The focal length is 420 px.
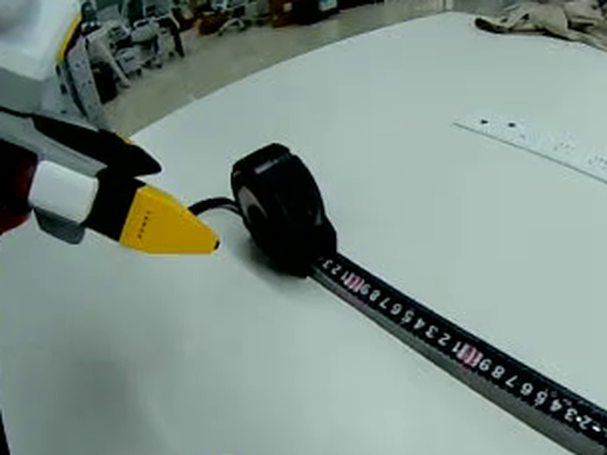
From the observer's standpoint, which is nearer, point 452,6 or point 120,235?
point 120,235

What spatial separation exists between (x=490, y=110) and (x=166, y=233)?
0.443 m

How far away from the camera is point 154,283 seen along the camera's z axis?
36.6cm

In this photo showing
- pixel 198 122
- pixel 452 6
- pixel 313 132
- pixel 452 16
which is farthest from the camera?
pixel 452 6

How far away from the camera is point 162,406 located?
26.5cm

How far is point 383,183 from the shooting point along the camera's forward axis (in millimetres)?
398

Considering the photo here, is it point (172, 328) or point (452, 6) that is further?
point (452, 6)

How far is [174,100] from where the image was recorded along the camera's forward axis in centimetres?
316.6

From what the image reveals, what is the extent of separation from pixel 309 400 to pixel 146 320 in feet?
0.541

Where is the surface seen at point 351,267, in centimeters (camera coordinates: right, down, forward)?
(3.5, 2.9, 30.8)

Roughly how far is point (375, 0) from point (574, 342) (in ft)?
17.351

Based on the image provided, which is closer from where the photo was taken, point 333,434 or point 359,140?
point 333,434

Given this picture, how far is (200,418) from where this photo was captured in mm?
251

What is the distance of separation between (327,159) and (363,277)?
19.2cm

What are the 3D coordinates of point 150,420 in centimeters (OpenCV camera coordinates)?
(-11.5, 12.4, 25.9)

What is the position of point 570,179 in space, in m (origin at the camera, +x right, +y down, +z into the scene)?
(0.255, -0.053, 0.351)

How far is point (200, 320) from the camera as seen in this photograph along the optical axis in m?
0.317

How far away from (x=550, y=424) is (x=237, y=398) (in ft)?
0.629

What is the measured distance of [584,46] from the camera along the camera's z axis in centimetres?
69.6

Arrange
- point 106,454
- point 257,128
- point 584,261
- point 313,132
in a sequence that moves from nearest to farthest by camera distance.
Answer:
point 106,454 < point 584,261 < point 313,132 < point 257,128

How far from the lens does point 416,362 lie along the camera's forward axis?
245 millimetres

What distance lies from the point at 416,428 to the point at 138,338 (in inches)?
8.96

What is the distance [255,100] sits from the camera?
64.8 cm
